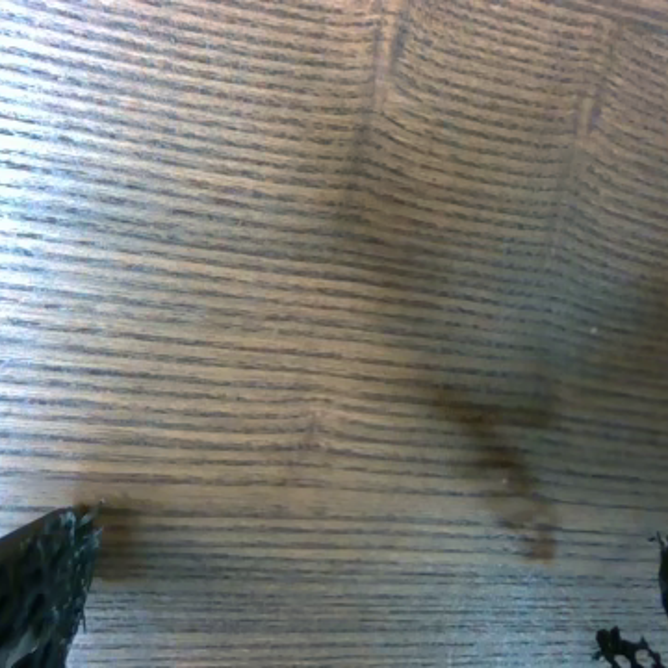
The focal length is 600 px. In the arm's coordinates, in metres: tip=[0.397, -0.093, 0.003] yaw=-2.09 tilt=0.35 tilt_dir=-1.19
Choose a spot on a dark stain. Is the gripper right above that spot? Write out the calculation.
Dark stain: at (511, 487)
Where the gripper would land: (363, 509)
Error right in the image ~ 0.028 m
Error up in the image ~ 0.001 m
Image right, in the arm's axes = (cos(yaw), sin(yaw)) = (cos(-2.09), sin(-2.09)) = (-0.496, -0.868)
Image up, in the arm's axes = (-sin(yaw), cos(yaw)) = (0.868, -0.496)
Move = error right * image right + error up * image up = 0.028 * (-0.496, -0.868) + 0.001 * (0.868, -0.496) = (-0.013, -0.025) m
New position = tip + move = (0.397, -0.093) + (-0.013, -0.025) = (0.384, -0.118) m
Length of the move = sqrt((-0.013)**2 + (-0.025)**2) = 0.028 m
Lined up (within 0.02 m)? 0.028 >= 0.02, so no
